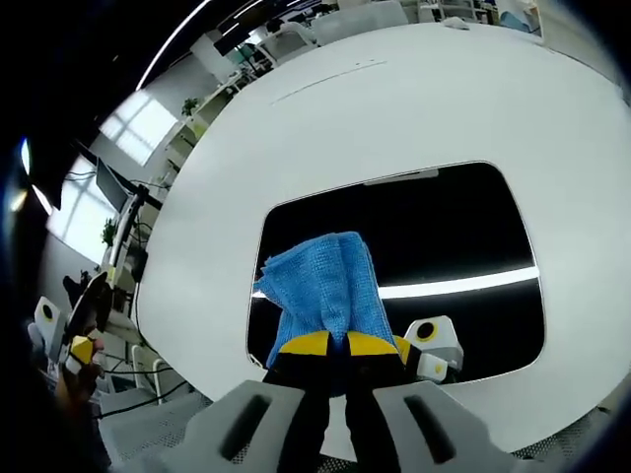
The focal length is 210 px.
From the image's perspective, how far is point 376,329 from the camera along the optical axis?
0.347 ft

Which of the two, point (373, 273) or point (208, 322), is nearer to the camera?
point (373, 273)

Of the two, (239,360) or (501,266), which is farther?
(239,360)

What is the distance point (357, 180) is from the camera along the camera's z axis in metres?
0.186

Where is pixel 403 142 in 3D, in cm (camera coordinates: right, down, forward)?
(7.7, -9.9, 18.4)

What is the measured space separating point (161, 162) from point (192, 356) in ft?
17.597

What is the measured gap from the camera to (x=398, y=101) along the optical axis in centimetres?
21.9

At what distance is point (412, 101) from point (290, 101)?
10.70 inches

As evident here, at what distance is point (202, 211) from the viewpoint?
1.041ft

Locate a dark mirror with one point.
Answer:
(415, 247)

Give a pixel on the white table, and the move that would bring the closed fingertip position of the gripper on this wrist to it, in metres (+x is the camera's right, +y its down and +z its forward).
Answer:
(325, 127), offset (-0.014, -0.208, 0.126)

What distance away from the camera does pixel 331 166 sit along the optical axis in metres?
0.212

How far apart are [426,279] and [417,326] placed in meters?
0.031

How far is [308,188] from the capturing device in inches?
8.33

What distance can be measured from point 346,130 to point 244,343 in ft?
0.862

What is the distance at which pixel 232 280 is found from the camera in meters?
0.207

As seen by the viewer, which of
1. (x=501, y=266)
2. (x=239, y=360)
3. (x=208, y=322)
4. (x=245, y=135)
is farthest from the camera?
(x=245, y=135)

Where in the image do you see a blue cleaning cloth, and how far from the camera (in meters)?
(325,286), 0.114 meters

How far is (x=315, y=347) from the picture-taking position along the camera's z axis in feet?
0.290

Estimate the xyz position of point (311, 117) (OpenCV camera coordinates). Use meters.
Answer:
(-0.026, -0.192, 0.286)
